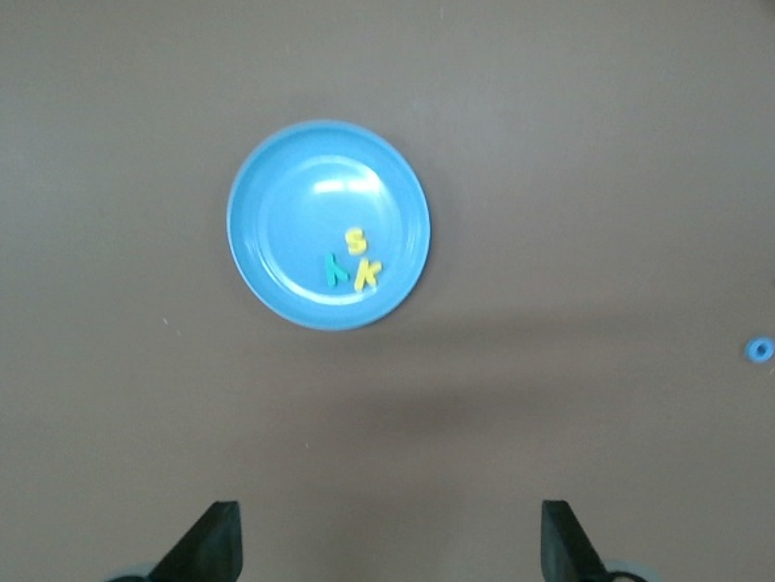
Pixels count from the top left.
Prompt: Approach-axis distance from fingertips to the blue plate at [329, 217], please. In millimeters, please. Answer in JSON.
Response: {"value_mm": 357}

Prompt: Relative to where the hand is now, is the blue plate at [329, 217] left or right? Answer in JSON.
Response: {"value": "left"}

